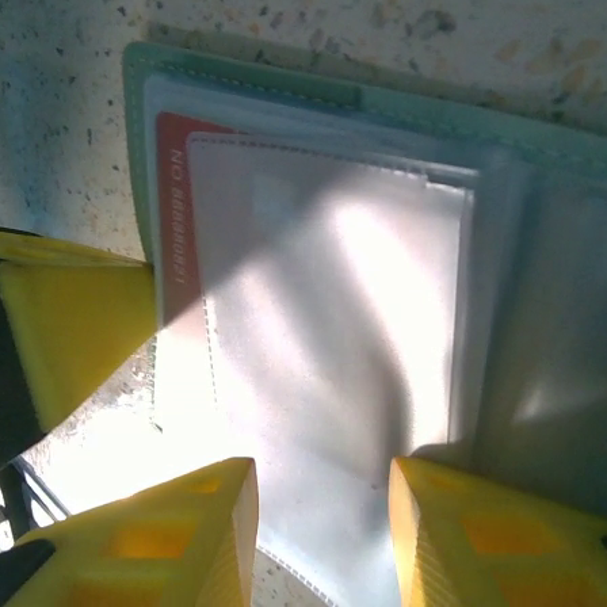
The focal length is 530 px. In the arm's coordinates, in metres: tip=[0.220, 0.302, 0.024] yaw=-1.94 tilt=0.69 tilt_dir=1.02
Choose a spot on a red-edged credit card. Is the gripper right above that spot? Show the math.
Red-edged credit card: pixel (178, 214)
Where the gripper would land: (361, 452)
Error right in the picture ≈ -0.045 m
Error up in the picture ≈ 0.042 m
Picture right, in the arm's axes = (cos(yaw), sin(yaw)) = (cos(-1.94), sin(-1.94)) = (-0.361, -0.933)
Picture up, in the arm's axes = (-sin(yaw), cos(yaw)) = (0.933, -0.361)
Move = error right × picture right + error up × picture up = -0.045 × (-0.361, -0.933) + 0.042 × (0.933, -0.361) = (0.055, 0.027) m
Goal = tip + move = (0.220, 0.302) + (0.055, 0.027) = (0.275, 0.329) m
Length of the move = √(0.055² + 0.027²) = 0.061 m
Lined up (within 0.02 m)? 0.061 ≥ 0.02, so no
